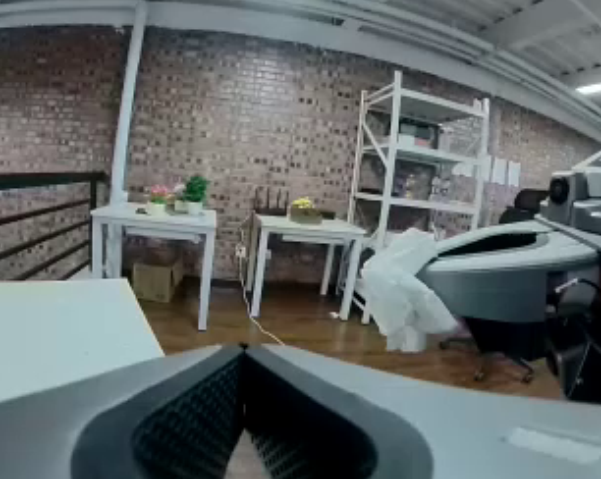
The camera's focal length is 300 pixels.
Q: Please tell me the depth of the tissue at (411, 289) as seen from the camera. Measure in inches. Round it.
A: 6
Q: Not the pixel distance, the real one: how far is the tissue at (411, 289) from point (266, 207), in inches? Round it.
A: 102
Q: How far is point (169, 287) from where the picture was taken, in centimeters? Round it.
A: 218
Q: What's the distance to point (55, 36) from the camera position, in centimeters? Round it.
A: 183
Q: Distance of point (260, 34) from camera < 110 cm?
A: No.
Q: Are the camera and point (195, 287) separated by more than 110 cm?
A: Yes.
